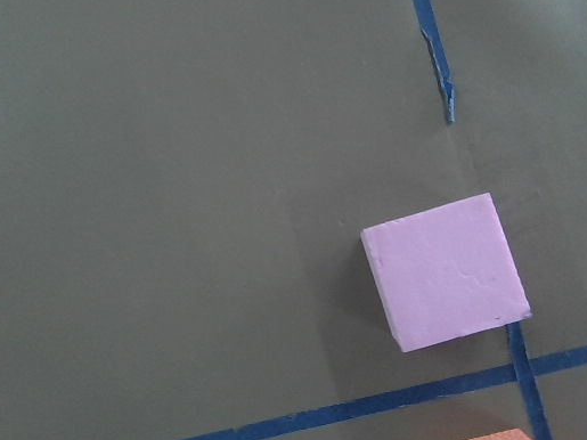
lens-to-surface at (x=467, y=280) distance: 242 millimeters
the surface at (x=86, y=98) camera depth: 329 millimeters
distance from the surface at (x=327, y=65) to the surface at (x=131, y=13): 127 millimeters
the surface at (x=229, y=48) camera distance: 324 millimeters
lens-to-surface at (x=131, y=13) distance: 331 millimeters
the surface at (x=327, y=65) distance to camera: 317 millimeters
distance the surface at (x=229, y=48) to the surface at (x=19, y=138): 140 millimeters
